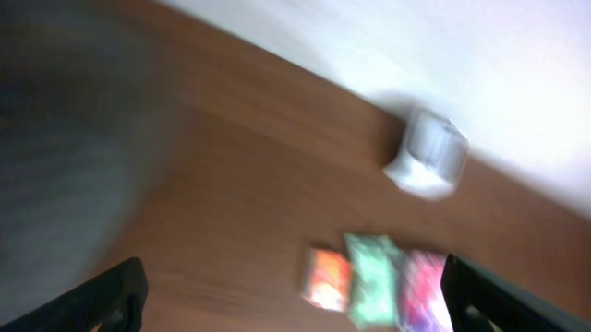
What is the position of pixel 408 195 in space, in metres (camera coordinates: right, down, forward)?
(0.207, 0.055, 0.556)

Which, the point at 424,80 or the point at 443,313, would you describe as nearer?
the point at 443,313

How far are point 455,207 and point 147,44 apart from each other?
2.030 ft

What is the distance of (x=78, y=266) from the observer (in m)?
0.37

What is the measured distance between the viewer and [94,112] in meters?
0.41

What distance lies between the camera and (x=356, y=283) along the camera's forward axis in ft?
1.50

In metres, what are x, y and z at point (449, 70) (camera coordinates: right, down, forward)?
(0.241, -0.153, 0.473)

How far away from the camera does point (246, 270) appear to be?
1.419 ft

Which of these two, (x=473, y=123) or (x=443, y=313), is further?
(x=473, y=123)

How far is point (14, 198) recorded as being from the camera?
36.0 cm

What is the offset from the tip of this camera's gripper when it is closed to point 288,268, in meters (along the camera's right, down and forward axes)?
(-0.012, 0.121, 0.358)

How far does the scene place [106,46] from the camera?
17.19 inches

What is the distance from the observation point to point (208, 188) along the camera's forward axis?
440 millimetres

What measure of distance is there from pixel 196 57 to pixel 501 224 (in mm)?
674

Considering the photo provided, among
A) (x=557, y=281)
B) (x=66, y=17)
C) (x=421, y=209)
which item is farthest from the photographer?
(x=557, y=281)

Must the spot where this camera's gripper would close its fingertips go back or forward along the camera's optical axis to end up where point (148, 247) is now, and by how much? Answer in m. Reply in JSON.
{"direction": "forward", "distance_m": 0.302}

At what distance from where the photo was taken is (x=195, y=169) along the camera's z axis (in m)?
0.44

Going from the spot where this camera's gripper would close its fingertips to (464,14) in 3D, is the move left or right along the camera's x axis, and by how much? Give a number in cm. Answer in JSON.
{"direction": "right", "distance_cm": 21.2}

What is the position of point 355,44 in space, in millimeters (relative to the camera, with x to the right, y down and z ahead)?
(92, -191, 468)

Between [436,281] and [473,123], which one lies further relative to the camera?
[473,123]

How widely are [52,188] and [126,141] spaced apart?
0.10 metres

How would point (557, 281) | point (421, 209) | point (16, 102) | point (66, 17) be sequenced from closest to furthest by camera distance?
1. point (16, 102)
2. point (66, 17)
3. point (421, 209)
4. point (557, 281)

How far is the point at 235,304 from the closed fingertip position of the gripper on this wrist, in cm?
37.0

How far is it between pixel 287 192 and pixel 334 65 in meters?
0.24

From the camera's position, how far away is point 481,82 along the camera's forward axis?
0.48 metres

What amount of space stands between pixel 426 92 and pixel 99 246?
0.56 meters

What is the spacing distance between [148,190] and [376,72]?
0.41 metres
